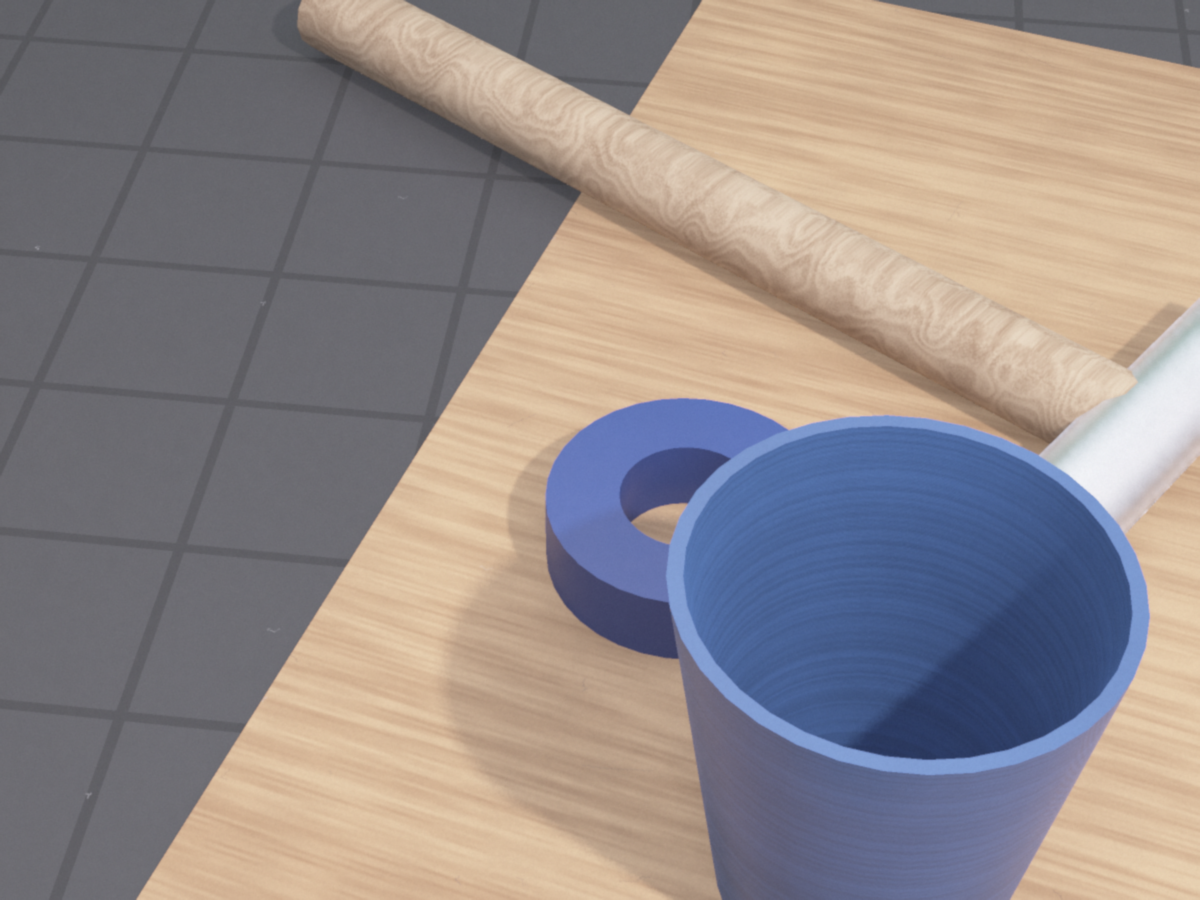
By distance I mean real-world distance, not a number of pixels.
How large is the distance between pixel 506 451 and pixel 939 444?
0.487 ft

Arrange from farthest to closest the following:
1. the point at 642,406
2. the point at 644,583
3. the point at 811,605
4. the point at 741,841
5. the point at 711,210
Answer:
the point at 711,210
the point at 642,406
the point at 644,583
the point at 811,605
the point at 741,841

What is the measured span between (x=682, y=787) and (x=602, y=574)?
0.166 ft

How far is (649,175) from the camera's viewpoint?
0.57m

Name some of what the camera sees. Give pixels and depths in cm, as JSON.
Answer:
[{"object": "cup", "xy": [895, 653], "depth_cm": 43.4}]

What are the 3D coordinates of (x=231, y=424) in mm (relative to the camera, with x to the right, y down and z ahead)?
(-92, -6, 529)

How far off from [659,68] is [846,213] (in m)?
0.09

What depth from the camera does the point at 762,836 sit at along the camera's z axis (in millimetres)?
381

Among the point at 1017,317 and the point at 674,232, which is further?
the point at 674,232

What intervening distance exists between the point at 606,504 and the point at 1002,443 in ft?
0.37

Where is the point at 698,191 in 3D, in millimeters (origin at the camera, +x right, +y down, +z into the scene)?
(26, -68, 559)

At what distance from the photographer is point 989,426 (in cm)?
53.0

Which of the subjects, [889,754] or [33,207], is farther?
[33,207]

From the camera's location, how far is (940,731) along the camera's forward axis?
0.44 m

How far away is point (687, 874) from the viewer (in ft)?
1.42

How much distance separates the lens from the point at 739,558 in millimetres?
405

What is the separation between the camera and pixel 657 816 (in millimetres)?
444

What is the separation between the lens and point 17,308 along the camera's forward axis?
0.56 metres
